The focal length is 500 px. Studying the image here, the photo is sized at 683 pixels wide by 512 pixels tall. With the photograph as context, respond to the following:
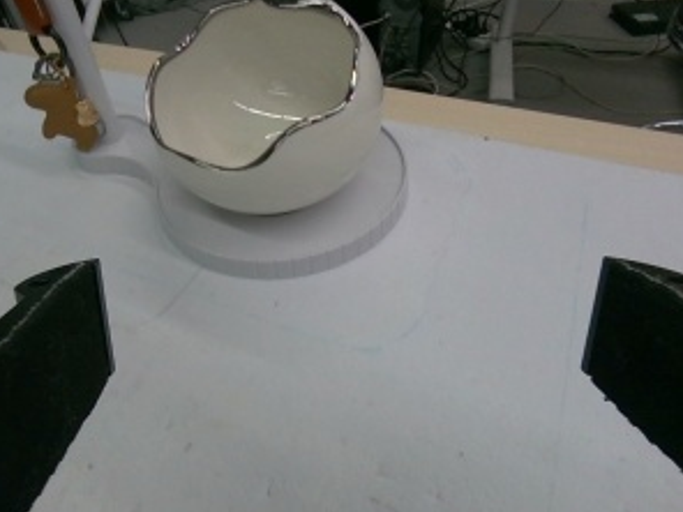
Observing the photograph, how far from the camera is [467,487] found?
0.691 feet

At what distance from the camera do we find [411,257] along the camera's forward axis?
29.8cm

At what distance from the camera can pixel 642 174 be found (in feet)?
1.120

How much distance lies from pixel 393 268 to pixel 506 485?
124mm

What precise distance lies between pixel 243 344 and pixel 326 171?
100mm

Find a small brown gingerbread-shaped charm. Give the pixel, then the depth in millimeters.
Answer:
[54,109], 324 millimeters

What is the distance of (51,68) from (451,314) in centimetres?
29.5

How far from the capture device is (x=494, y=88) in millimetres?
1544

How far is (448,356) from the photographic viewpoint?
253 millimetres

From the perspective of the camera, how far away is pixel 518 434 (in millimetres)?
226

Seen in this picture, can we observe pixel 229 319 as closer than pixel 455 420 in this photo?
No

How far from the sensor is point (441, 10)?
175.8 centimetres

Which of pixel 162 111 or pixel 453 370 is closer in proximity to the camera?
pixel 453 370

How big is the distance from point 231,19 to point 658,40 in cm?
199.9

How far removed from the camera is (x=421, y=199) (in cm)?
33.0

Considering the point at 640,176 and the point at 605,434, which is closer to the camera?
the point at 605,434

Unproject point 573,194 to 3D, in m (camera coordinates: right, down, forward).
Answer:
(0.145, -0.038, 0.330)

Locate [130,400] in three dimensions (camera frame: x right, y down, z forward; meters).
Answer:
(-0.103, 0.071, 0.236)
